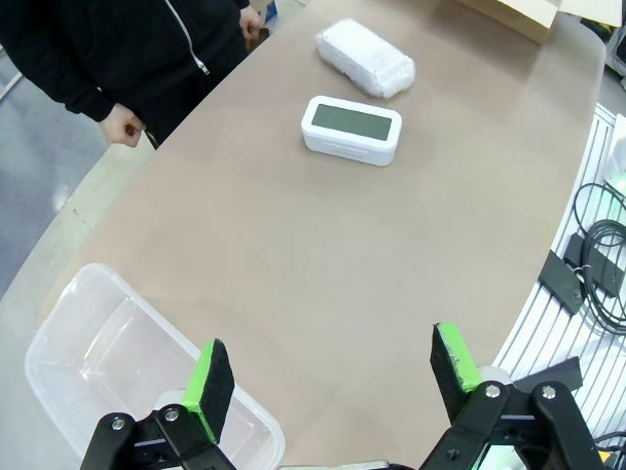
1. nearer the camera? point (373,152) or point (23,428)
point (373,152)
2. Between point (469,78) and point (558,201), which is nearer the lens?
point (558,201)
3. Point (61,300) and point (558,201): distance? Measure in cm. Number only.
71.2
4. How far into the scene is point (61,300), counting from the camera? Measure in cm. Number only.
38.3
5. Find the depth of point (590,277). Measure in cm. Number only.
55.5
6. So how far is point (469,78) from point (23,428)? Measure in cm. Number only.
220.7
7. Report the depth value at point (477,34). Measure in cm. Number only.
60.3
